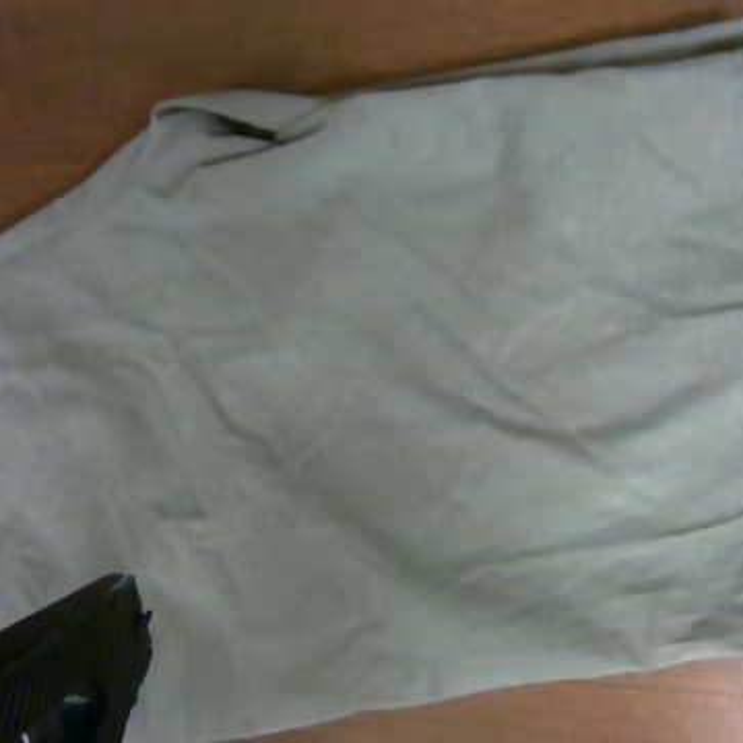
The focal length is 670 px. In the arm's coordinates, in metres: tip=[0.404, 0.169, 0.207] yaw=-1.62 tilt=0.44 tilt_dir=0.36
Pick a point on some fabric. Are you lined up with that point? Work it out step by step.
Fabric: at (380, 378)
Spot straight below the gripper: (542, 430)
Gap right in the image ≈ -0.077 m
Gap up in the image ≈ 0.023 m
Image right, in the arm's axes = (cos(yaw), sin(yaw)) = (cos(-1.62), sin(-1.62)) = (-0.049, -0.999)
Image up, in the arm's axes = (-sin(yaw), cos(yaw)) = (0.999, -0.049)
Move = gap right * image right + gap up * image up = -0.077 * (-0.049, -0.999) + 0.023 * (0.999, -0.049) = (0.027, 0.076) m
Goal = tip + move = (0.404, 0.169) + (0.027, 0.076) = (0.431, 0.245) m
Distance to move = sqrt(0.027^2 + 0.076^2) = 0.081 m
Lined up (within 0.02 m)? 0.081 >= 0.02, so no
